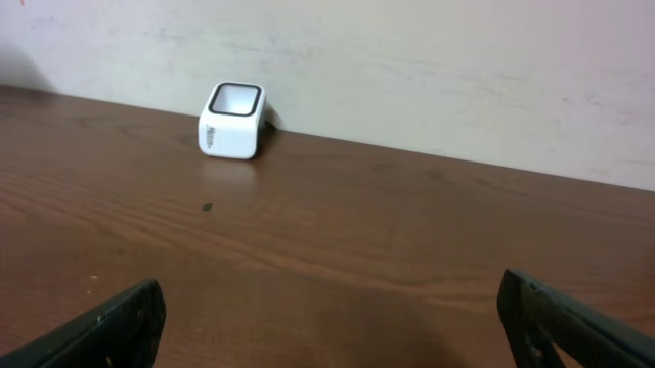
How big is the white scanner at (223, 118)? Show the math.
Physical span ≈ 8.9 cm
Opposite edges: (200, 116), (263, 123)
Span in the image = √((263 - 200)² + (123 - 116)²) = 63 px
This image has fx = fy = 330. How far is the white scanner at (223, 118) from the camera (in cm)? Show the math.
Depth = focal length × physical span / span in the image = 330 × 8.9 / 63 = 46.6 cm
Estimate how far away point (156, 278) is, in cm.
29.7
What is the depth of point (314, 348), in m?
0.26
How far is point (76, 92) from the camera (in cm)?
65.9
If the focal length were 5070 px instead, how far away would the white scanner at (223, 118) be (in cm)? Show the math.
Depth = focal length × physical span / span in the image = 5070 × 8.9 / 63 = 716.2 cm
